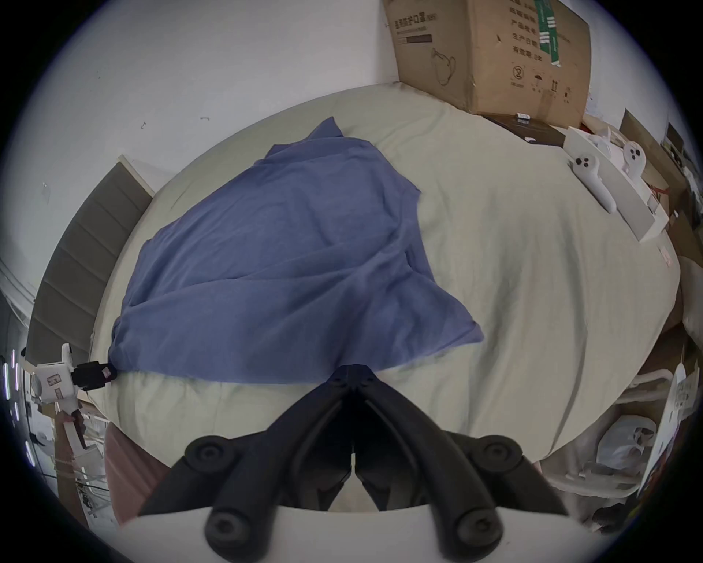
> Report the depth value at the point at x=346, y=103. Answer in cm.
about 50.6 centimetres
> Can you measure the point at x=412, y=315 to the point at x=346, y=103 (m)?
about 0.695 metres
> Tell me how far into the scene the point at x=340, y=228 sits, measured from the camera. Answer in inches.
about 8.8 inches
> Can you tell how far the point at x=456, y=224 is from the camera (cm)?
about 19.3 centimetres
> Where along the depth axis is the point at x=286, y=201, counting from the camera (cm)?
about 27.2 centimetres
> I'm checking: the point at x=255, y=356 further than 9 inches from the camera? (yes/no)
no
